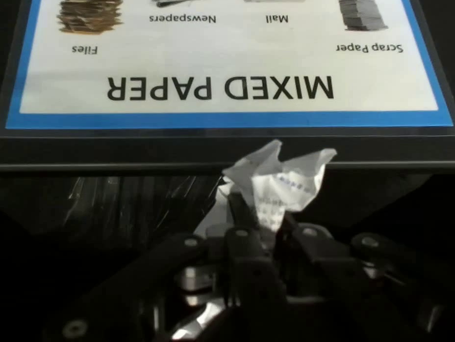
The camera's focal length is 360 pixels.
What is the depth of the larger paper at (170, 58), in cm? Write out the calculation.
Real size ~ 27.9 cm
Endpoints: (20, 58), (430, 58)
Apparent size = 430 - 20 = 410 px
Depth = focal length * real size / apparent size = 360 * 27.9 / 410 = 24.5 cm
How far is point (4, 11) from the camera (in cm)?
25.7
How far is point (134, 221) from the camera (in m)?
0.58
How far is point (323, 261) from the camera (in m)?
0.10
